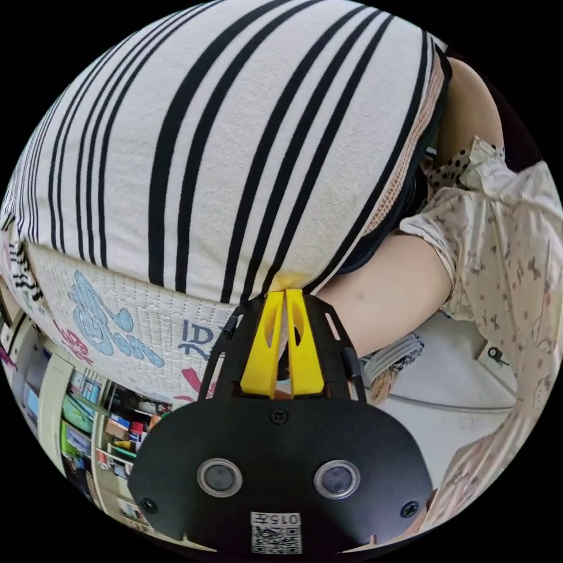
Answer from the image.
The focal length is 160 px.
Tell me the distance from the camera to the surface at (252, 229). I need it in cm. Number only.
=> 10.9
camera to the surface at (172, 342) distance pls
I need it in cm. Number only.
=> 18.0
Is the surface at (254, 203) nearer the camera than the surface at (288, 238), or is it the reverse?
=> surface at (254, 203)
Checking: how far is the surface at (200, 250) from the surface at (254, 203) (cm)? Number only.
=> 5.3
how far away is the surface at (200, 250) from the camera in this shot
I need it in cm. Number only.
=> 11.3
